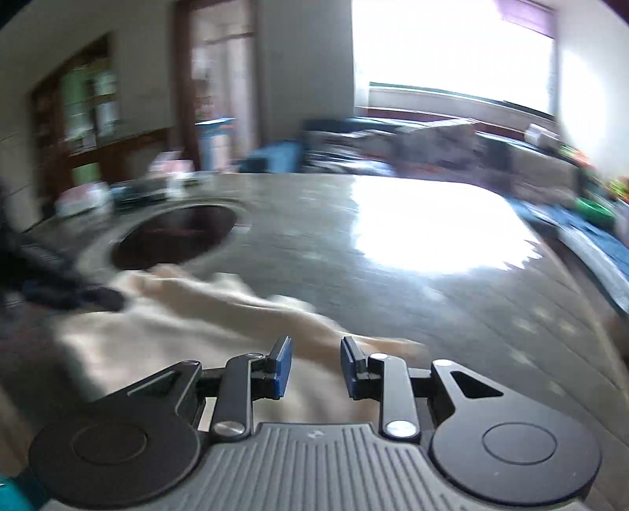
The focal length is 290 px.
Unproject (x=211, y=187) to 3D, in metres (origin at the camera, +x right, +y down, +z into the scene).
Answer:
(-0.245, -0.162, 0.652)

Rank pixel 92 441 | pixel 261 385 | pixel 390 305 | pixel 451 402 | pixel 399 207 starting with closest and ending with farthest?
pixel 92 441
pixel 451 402
pixel 261 385
pixel 390 305
pixel 399 207

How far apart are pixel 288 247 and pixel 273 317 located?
164mm

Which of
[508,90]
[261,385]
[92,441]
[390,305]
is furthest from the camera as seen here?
[508,90]

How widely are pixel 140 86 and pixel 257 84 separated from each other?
1.33 m

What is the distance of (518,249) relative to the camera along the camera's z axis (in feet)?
1.07

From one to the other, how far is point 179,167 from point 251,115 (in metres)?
2.05

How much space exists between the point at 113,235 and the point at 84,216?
0.30m

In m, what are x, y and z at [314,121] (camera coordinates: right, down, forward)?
(0.001, -1.033, 2.079)

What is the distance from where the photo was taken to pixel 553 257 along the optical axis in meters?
0.30

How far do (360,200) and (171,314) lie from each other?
367 mm

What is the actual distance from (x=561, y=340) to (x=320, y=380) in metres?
0.23

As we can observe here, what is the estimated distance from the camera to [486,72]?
167.6 cm

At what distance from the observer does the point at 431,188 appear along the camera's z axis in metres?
0.55

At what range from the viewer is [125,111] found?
7.863ft

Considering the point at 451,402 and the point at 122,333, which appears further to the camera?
the point at 122,333

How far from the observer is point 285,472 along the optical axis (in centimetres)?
4.4

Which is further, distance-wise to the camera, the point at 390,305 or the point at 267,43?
the point at 267,43

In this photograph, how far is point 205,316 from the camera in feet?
0.77

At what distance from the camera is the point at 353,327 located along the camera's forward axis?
0.24m

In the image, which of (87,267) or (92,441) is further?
(87,267)

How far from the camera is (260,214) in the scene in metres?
0.48

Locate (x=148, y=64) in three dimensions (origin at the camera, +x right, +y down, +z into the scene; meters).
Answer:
(-1.643, -1.936, 2.088)
